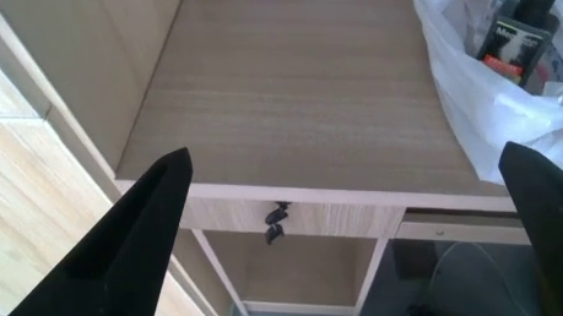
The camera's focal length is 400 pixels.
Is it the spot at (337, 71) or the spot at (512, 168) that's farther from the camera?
the spot at (337, 71)
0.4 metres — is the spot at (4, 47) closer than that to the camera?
yep
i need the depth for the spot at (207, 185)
0.422 metres
